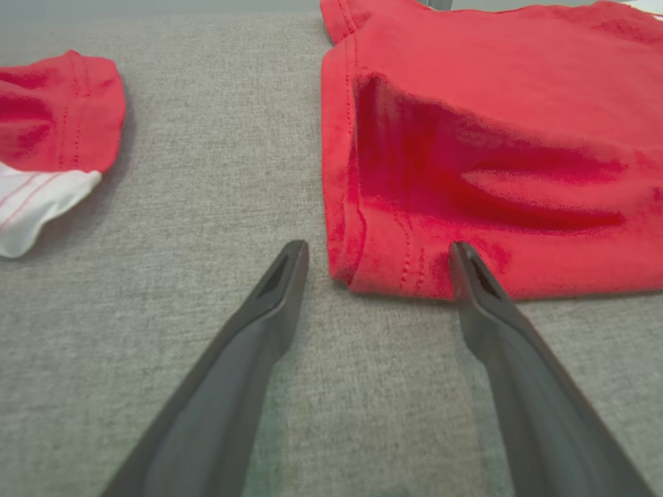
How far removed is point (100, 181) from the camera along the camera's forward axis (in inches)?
5.37

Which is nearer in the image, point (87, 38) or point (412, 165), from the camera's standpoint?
point (412, 165)

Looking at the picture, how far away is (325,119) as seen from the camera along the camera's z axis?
5.72 inches

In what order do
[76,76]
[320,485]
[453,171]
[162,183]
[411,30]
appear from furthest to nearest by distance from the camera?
1. [411,30]
2. [76,76]
3. [162,183]
4. [453,171]
5. [320,485]

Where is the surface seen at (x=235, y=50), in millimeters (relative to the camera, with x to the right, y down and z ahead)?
(-55, -115, 204)

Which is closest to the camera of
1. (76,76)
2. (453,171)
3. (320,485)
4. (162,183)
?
(320,485)

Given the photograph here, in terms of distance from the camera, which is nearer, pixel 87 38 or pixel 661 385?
pixel 661 385

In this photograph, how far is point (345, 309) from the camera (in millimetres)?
104

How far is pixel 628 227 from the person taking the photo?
10.9cm

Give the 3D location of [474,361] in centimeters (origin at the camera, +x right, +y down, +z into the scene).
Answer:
(3.9, 3.1, 9.4)

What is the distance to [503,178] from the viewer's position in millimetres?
112

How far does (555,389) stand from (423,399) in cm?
3.6

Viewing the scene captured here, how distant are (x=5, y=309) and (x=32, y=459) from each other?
0.148 ft

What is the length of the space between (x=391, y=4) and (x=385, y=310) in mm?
213

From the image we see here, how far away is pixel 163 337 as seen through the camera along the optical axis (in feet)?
0.33

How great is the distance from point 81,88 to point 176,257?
3.88 inches

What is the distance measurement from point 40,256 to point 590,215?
7.04 inches

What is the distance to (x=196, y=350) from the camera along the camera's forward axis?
0.10 metres

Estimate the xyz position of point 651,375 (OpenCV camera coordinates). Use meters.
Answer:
(0.090, 0.036, 0.090)

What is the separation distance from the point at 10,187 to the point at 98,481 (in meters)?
0.09

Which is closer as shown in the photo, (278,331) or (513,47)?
(278,331)

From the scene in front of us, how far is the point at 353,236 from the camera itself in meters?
0.11

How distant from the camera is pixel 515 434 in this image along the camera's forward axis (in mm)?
65
